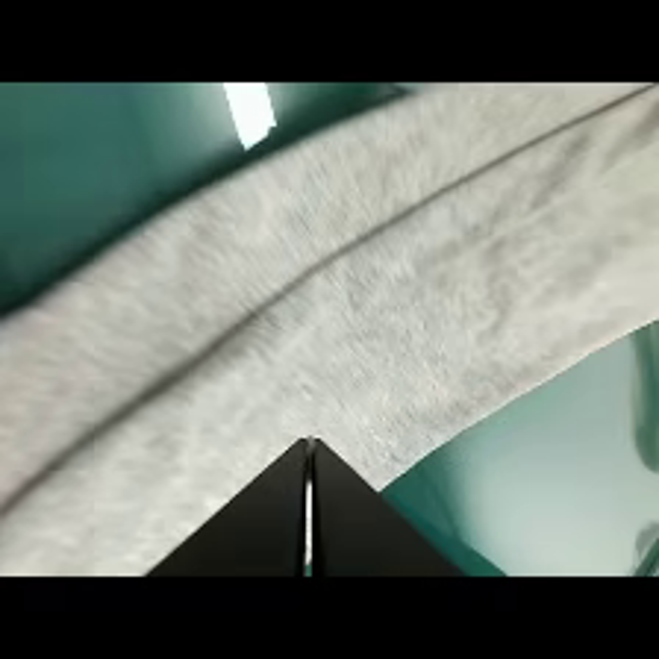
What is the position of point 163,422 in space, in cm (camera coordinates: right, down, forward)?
(-3.9, 2.2, 19.4)

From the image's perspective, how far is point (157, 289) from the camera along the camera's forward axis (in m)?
0.187

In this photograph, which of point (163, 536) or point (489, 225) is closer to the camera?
point (163, 536)

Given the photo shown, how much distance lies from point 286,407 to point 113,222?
0.272ft

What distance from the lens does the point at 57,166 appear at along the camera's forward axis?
0.164m

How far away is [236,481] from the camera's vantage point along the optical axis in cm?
21.6

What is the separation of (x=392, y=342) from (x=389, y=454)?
4.4 centimetres

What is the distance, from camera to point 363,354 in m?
0.248

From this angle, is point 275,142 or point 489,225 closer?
point 275,142

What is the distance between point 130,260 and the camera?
181 millimetres

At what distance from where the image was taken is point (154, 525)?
0.648ft

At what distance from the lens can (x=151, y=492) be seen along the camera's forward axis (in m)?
0.195

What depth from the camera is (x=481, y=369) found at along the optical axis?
304 millimetres

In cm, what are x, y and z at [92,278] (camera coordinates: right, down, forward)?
(-5.3, -1.6, 17.4)

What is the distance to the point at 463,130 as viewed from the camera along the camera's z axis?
0.269 metres

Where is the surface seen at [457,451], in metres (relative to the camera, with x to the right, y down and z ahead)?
(0.065, 0.048, 0.306)

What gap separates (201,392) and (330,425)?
58 mm

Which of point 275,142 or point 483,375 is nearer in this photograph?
point 275,142

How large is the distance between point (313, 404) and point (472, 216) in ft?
0.348

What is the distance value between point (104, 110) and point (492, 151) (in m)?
0.169

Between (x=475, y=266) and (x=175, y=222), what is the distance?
0.145 m
